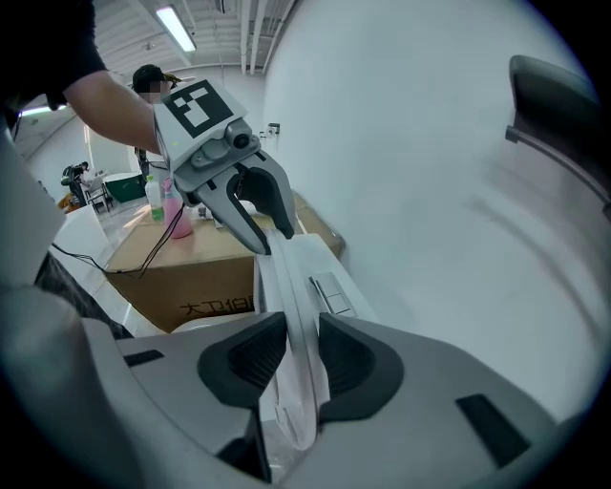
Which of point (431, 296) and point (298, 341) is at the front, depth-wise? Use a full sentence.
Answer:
Between point (298, 341) and point (431, 296), the nearer to the camera turns out to be point (298, 341).
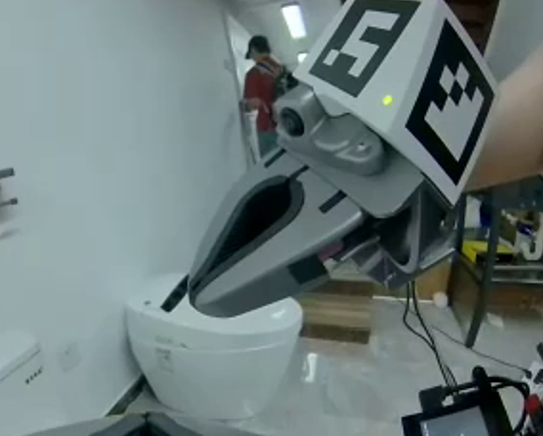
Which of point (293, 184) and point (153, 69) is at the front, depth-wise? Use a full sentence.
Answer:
Between point (153, 69) and point (293, 184), the nearer to the camera turns out to be point (293, 184).
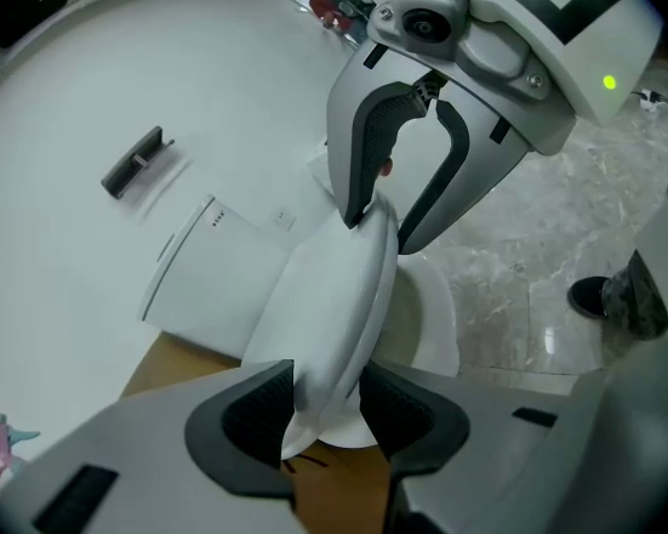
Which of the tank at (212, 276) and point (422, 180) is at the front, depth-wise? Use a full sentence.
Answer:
Between point (422, 180) and the tank at (212, 276), the nearer to the camera turns out to be the tank at (212, 276).
